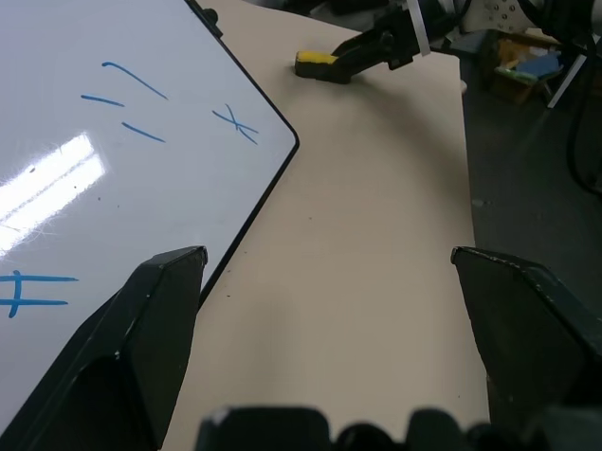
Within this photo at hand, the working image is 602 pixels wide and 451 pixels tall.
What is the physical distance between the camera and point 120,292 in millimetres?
70

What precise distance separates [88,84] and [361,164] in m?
0.210

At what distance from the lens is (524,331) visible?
0.236ft

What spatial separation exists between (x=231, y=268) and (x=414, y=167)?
0.196 meters

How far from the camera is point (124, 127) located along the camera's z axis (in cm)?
18.3

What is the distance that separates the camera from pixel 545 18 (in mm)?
310

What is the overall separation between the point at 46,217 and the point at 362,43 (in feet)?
1.184

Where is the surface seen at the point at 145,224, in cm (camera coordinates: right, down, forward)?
(-7.2, -0.1, 17.3)

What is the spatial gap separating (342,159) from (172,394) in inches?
10.55

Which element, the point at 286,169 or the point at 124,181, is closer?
the point at 124,181

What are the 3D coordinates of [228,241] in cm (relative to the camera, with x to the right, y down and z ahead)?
(-4.1, 0.9, 21.3)

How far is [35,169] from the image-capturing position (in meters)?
0.142

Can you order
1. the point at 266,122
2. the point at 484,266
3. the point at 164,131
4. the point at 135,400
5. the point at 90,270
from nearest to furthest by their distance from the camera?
1. the point at 135,400
2. the point at 484,266
3. the point at 90,270
4. the point at 164,131
5. the point at 266,122

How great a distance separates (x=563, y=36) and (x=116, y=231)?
37.0 cm

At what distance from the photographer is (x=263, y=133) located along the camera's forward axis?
278 mm

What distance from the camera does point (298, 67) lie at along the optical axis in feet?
1.370

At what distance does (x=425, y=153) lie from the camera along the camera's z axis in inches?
13.73

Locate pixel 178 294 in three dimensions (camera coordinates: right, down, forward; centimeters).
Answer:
(-2.7, 1.5, 8.1)

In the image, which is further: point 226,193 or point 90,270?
point 226,193

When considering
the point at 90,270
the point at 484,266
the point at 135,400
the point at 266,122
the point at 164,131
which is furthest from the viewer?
the point at 266,122

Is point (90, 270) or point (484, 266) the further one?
point (90, 270)

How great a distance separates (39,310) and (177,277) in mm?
79

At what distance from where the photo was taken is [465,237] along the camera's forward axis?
277 millimetres
